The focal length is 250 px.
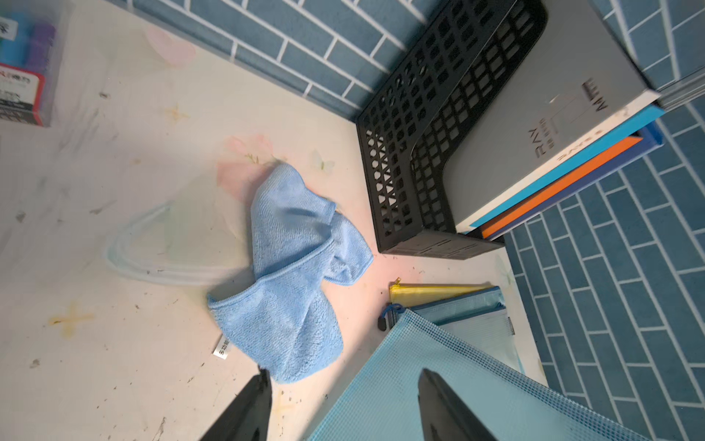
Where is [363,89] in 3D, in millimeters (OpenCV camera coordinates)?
(34, -247, 448)

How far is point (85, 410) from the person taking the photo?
0.178m

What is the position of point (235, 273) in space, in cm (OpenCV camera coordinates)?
(-11.9, 3.9, 26.9)

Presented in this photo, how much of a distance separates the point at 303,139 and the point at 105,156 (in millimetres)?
232

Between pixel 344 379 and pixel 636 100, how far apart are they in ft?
1.269

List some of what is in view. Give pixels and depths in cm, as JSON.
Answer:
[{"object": "file rack", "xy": [404, 161], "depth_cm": 37.1}]

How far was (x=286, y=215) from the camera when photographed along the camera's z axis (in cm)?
30.1

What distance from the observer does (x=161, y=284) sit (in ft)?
0.743

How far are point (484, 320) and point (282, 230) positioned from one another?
1.435 ft

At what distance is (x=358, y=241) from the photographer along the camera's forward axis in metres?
0.354

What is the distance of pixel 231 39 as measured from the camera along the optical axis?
35.5 centimetres

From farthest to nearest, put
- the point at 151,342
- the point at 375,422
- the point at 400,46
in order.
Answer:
the point at 400,46, the point at 375,422, the point at 151,342

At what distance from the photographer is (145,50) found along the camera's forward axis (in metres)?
0.293

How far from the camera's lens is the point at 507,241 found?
2.432 ft

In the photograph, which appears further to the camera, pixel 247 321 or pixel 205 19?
pixel 205 19

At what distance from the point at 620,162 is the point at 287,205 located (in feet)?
1.257

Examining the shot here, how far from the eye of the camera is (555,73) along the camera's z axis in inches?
11.26

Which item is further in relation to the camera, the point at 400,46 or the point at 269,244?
the point at 400,46
